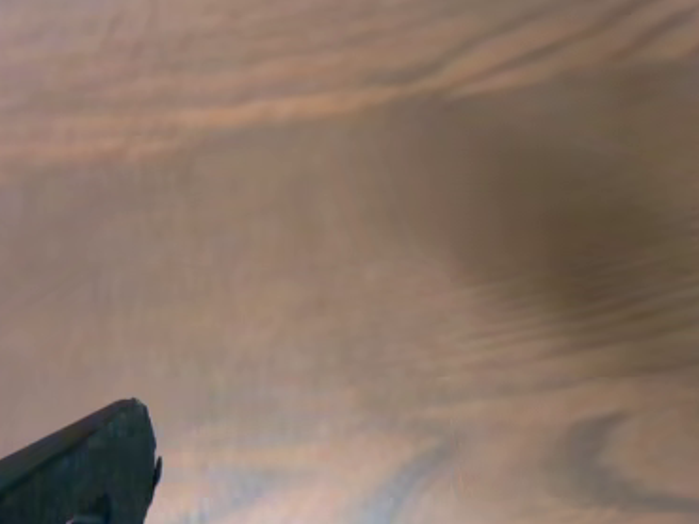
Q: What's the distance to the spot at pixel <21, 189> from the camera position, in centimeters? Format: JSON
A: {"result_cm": 36.4}
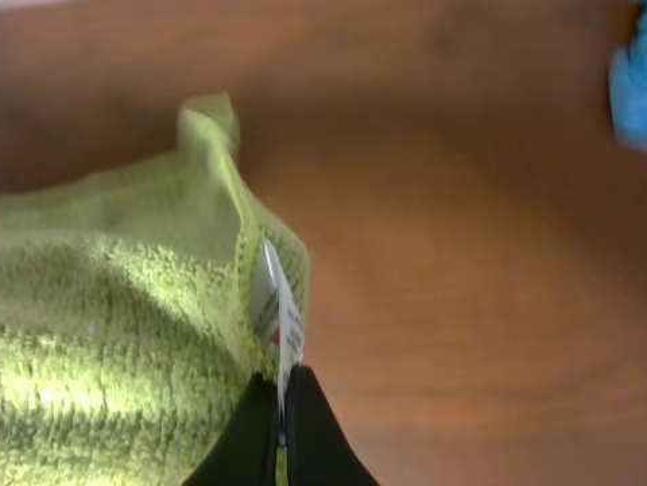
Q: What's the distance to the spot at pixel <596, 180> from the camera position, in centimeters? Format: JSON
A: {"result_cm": 29.3}
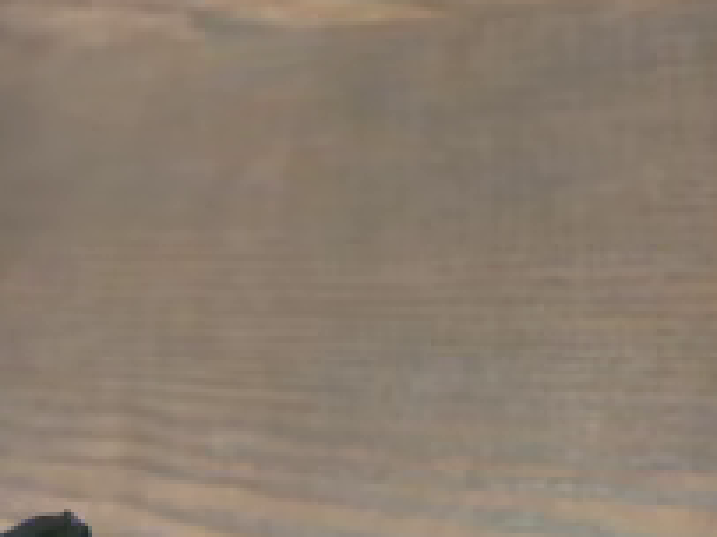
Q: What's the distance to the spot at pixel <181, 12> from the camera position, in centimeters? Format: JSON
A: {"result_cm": 44.8}
